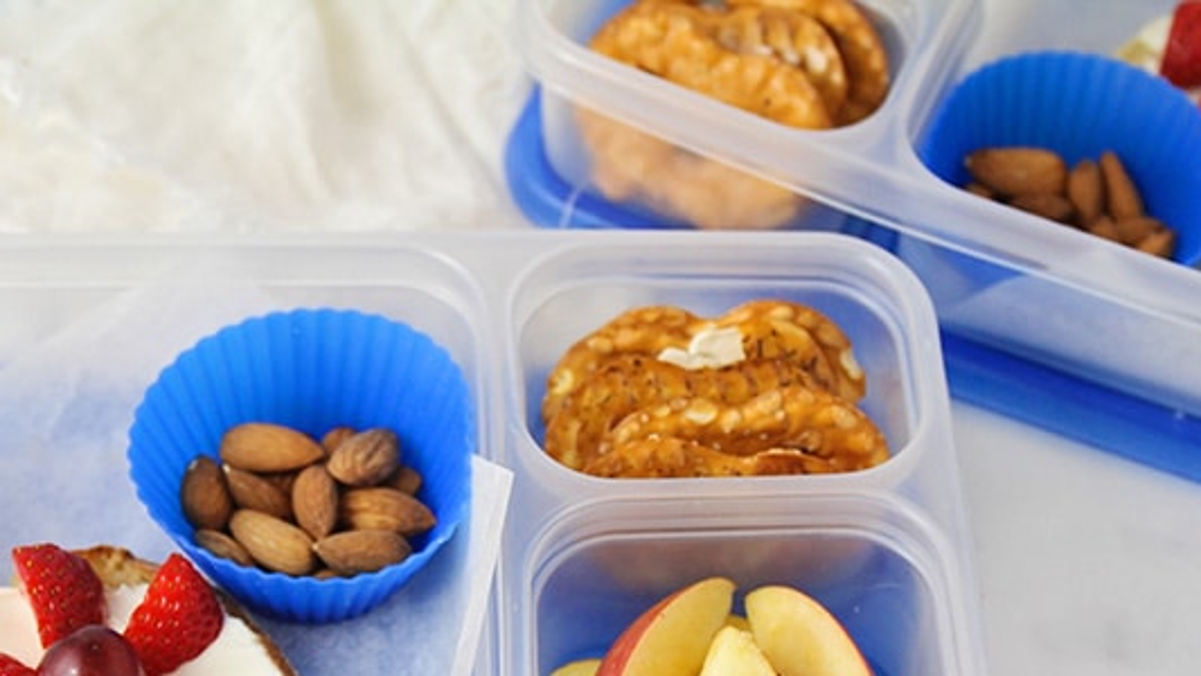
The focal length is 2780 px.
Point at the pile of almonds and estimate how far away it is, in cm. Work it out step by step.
Position in the image: (305, 501)
Edges: (181, 492), (431, 510)
Apparent size = sqrt((431 - 181)^2 + (510 - 492)^2) = 251 px
True size ≈ 5.4 cm
Distance = focal length * true size / apparent size = 2780 * 5.4 / 251 = 59.8 cm
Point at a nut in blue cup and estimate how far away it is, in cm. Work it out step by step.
Position in the image: (314, 404)
Edges: (129, 445), (472, 427)
Apparent size = sqrt((472 - 129)^2 + (445 - 427)^2) = 343 px
True size ≈ 7.6 cm
Distance = focal length * true size / apparent size = 2780 * 7.6 / 343 = 61.6 cm
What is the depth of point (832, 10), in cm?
66.6
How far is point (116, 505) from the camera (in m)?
0.616
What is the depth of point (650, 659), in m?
0.562
